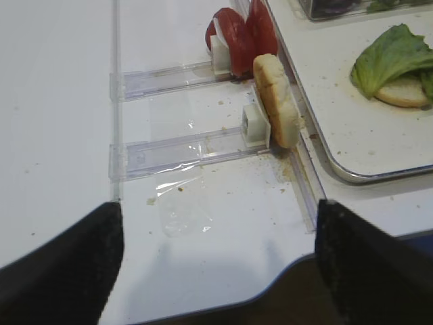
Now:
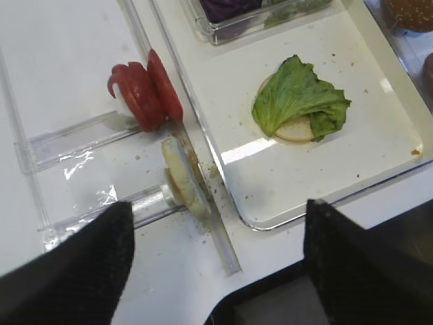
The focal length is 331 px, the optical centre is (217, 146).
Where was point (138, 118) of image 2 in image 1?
[232, 51]
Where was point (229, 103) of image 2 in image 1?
[325, 67]
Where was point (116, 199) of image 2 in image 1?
[192, 134]
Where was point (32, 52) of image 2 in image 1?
[144, 17]
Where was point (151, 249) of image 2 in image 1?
[221, 186]
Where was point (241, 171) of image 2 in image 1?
[334, 127]
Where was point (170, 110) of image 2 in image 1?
[264, 50]
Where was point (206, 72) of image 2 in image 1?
[302, 41]
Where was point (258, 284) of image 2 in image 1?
hidden
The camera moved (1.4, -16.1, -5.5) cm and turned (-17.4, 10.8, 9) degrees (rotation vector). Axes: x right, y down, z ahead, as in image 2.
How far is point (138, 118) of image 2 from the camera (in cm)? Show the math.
Match in image 1: (232, 51)
Lens distortion: small
With the camera's turn undone = (232, 51) rotated by (17.4, -10.8, -9) degrees = (140, -71)
Shift in y = -71 - 118 = -189 px
Pixels from centre = -71 - 146 = -217 px
Depth = (focal length * move down - pixels from centre * move ahead) / shift = (331 * (-16.1) - (-217) * (-5.5)) / (-189) = (-5329.1 - 1193.5) / (-189) = -6522.6 / (-189) = 34.5 cm
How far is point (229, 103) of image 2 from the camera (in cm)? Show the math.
Match in image 1: (325, 67)
Lens distortion: small
With the camera's turn undone = (325, 67) rotated by (17.4, -10.8, -9) degrees = (246, -59)
Shift in y = -59 - 103 = -162 px
Pixels from centre = -59 - 146 = -205 px
Depth = (focal length * move down - pixels from centre * move ahead) / shift = (331 * (-16.1) - (-205) * (-5.5)) / (-162) = (-5329.1 - 1127.5) / (-162) = -6456.6 / (-162) = 39.9 cm
